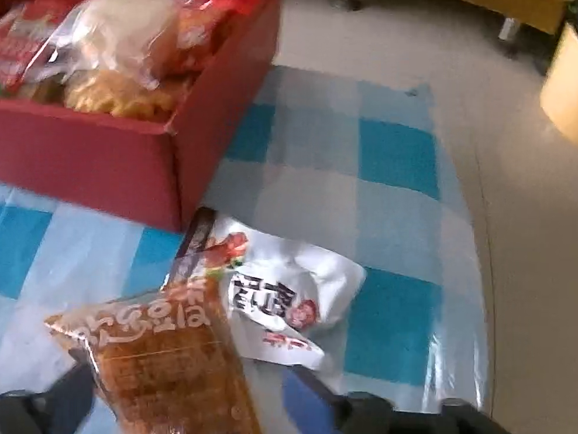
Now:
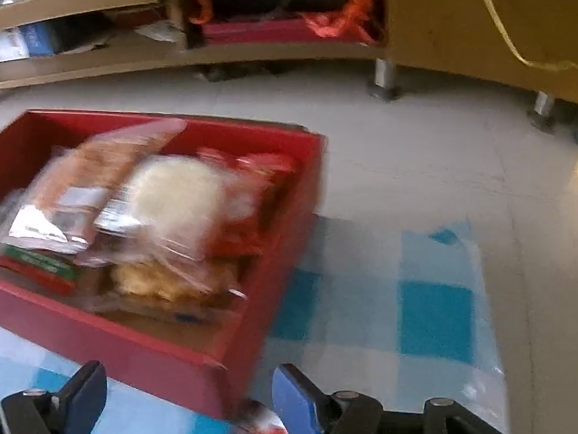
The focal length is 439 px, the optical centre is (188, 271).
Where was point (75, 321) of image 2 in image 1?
[21, 114]
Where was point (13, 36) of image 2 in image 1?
out of view
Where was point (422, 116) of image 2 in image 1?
[382, 27]
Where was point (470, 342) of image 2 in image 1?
[433, 178]
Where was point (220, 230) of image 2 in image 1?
[174, 52]
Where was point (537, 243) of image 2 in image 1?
[497, 152]
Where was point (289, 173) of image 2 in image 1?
[242, 13]
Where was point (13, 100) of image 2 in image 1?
out of view
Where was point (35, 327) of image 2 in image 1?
out of view
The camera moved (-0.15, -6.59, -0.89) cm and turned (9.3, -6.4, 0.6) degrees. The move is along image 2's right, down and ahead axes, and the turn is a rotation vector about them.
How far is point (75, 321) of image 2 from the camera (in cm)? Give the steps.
Same point in image 1: (21, 114)
Lens distortion: too large to triangulate
Estimated depth ≈ 21.0 cm
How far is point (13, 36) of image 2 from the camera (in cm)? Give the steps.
Same point in image 1: out of view, so can't triangulate
Estimated depth ≈ 92.3 cm
